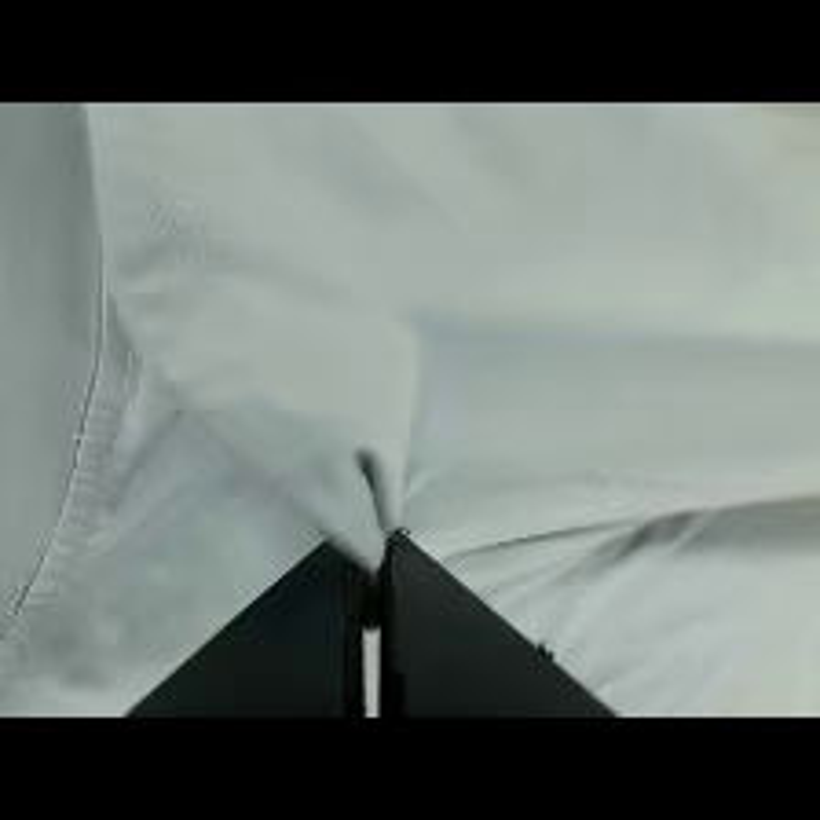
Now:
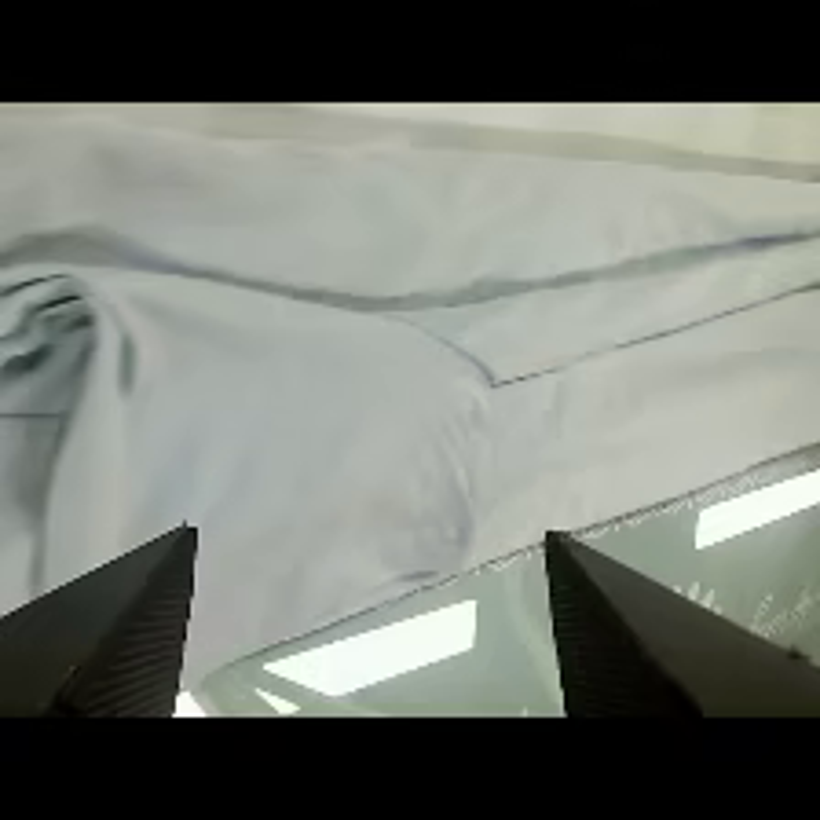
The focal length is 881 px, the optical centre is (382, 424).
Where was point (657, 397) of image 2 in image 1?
out of view
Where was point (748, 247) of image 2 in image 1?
out of view
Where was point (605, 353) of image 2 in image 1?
out of view
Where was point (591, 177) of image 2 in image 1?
out of view
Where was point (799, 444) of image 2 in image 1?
out of view
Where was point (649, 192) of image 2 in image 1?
out of view
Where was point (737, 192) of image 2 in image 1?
out of view
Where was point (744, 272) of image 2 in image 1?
out of view
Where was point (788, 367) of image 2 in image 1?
out of view
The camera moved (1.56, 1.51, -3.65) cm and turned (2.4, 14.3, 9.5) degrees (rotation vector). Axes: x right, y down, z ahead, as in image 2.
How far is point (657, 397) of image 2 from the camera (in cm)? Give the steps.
Same point in image 1: out of view, so can't triangulate
Depth ≈ 44.6 cm
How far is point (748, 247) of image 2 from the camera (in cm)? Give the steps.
Same point in image 1: out of view, so can't triangulate
Depth ≈ 46.7 cm
